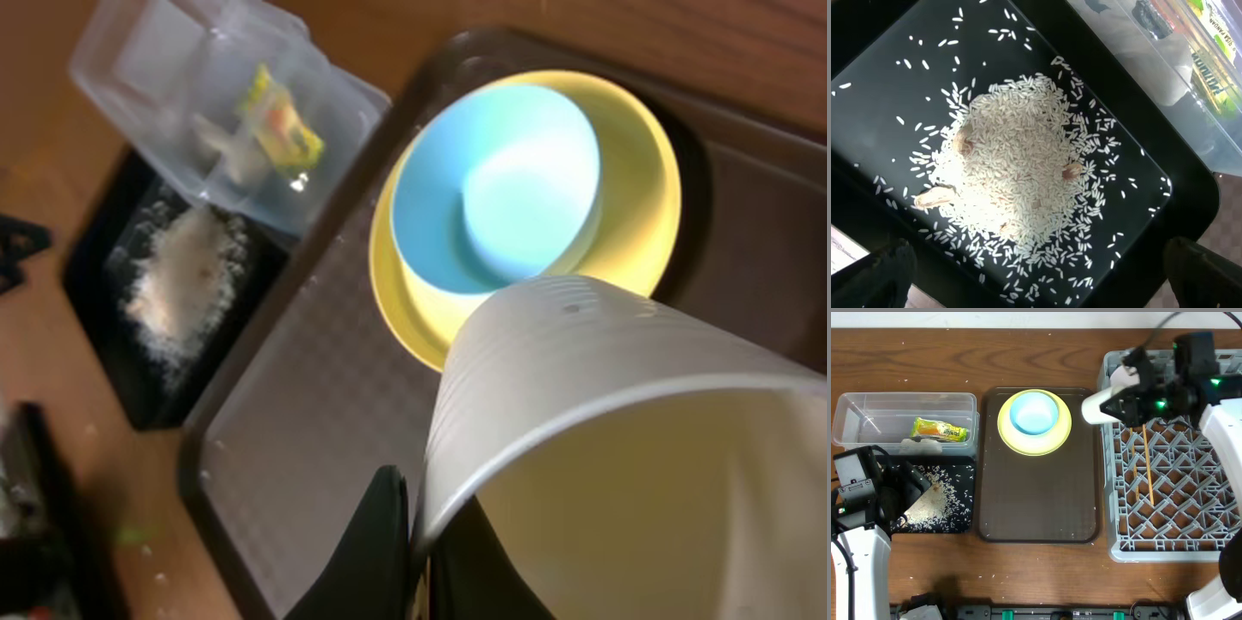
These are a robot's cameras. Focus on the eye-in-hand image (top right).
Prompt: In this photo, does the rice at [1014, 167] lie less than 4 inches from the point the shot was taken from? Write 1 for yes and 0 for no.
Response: 0

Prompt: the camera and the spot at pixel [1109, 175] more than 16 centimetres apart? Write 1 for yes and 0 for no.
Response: 1

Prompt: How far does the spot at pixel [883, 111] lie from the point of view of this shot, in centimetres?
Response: Roughly 18.5 centimetres.

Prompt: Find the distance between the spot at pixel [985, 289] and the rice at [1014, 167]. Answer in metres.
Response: About 0.095 metres, straight-line.

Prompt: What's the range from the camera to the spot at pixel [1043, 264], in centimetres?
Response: Depth: 22.0 centimetres.

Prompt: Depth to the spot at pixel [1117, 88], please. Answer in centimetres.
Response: The camera is 20.2 centimetres from the spot at pixel [1117, 88].

